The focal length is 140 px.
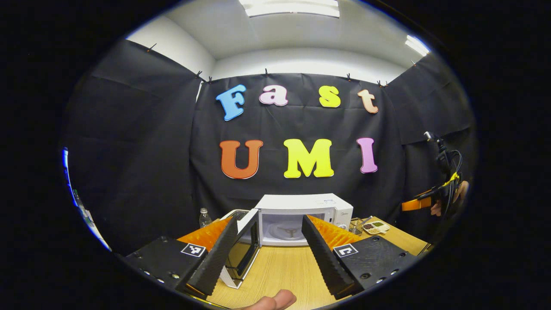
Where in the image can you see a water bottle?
[205,217]

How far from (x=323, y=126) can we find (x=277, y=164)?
433 millimetres

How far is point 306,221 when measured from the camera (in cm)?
12.9

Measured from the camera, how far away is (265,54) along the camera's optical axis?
47.31 inches

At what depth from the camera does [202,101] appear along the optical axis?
908 mm

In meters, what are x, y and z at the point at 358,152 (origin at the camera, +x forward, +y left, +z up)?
(0.798, -0.578, 0.042)

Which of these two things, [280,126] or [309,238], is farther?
[280,126]

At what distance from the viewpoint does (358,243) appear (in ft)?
0.207

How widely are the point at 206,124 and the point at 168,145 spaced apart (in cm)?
32.1

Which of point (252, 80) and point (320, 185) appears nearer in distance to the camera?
point (320, 185)

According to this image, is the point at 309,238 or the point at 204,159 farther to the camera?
the point at 204,159

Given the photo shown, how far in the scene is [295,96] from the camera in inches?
36.54

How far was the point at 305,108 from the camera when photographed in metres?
0.917

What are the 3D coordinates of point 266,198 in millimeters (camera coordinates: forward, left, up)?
(650, 30, -229)

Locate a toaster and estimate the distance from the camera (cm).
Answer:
[234, 213], 59.6 cm

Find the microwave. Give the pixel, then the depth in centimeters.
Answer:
[301, 205], 51.7 centimeters

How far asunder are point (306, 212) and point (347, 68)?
1485mm

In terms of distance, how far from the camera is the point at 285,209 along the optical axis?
46.7cm

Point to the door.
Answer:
(243, 252)

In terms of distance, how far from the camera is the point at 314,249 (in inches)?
3.50

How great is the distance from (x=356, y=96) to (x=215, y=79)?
1287mm
